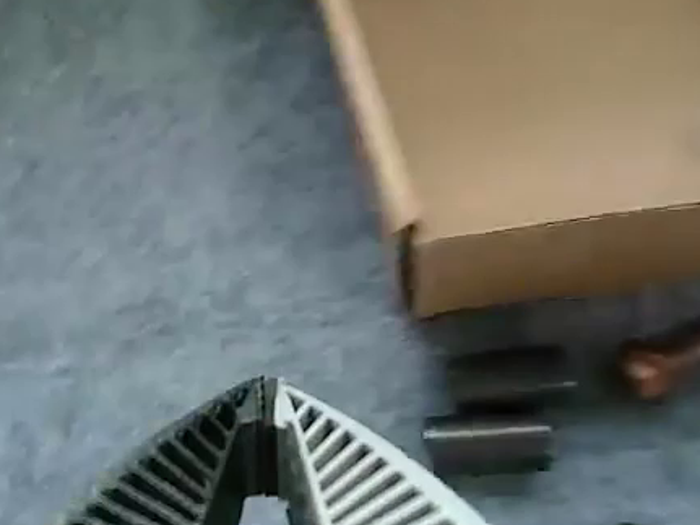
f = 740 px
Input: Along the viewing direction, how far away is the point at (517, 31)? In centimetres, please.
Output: About 26.8 cm
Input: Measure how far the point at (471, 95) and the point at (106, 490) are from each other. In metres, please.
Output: About 0.199 m
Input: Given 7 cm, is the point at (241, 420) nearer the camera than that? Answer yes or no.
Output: No
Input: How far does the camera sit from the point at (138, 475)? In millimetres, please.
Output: About 99 mm
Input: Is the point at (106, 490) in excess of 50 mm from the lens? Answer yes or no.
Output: Yes
